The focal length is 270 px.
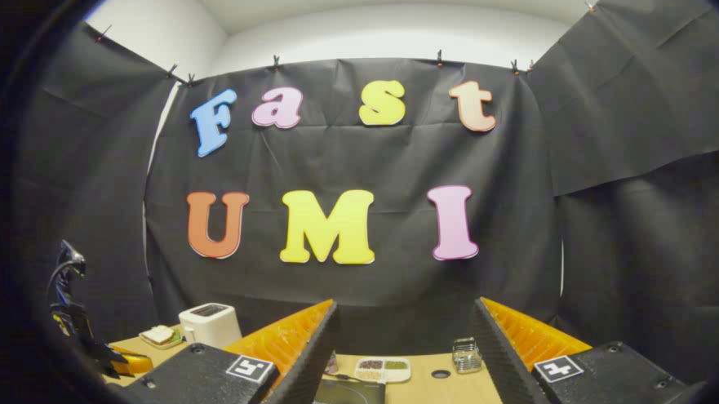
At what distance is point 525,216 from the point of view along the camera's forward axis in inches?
33.96

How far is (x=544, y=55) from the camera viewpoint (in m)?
0.838

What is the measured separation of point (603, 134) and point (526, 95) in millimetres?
558

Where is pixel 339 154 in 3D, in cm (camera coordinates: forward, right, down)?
(105.5, -8.3, -21.6)

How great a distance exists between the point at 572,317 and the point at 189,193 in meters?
1.678

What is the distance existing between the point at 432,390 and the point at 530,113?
1274 millimetres

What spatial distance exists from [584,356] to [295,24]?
9.681 ft

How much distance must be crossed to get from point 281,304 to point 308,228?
35.9 centimetres

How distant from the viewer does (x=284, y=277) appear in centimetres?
95.6

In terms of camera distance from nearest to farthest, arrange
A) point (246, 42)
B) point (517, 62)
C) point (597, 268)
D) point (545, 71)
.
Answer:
1. point (597, 268)
2. point (545, 71)
3. point (517, 62)
4. point (246, 42)

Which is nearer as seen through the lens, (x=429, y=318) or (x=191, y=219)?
(x=429, y=318)

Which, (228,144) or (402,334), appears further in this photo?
(228,144)

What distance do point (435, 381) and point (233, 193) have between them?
105.5 centimetres

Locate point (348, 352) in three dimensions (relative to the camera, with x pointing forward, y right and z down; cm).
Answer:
(87.4, -7.1, 65.8)

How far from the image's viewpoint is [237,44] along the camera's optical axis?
2.070 m

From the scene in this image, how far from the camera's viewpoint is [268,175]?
3.461ft

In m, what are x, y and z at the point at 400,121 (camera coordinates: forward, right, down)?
(1.064, 0.164, -0.389)

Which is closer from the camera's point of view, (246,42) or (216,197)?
(216,197)

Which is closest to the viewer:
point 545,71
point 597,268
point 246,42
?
point 597,268

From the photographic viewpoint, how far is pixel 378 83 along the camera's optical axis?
111.7cm

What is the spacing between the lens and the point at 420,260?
0.911 metres

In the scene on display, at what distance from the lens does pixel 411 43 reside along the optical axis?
5.667ft

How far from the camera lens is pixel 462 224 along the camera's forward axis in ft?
2.981
